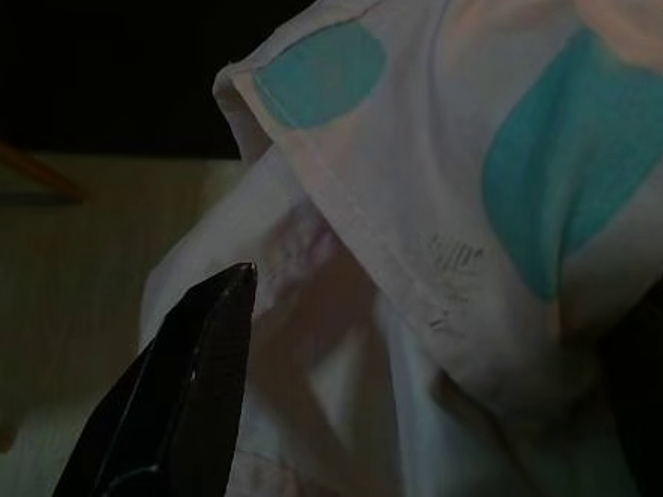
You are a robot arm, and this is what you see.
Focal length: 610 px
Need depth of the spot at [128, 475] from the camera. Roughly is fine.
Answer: 7 centimetres
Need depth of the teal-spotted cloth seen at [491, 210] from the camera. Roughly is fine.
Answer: 9 centimetres
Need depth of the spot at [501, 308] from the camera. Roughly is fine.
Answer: 9 centimetres
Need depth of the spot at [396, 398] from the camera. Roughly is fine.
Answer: 11 centimetres
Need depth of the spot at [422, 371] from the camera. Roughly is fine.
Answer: 10 centimetres
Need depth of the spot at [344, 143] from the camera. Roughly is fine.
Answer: 12 centimetres
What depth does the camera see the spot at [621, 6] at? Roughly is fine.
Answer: 9 centimetres
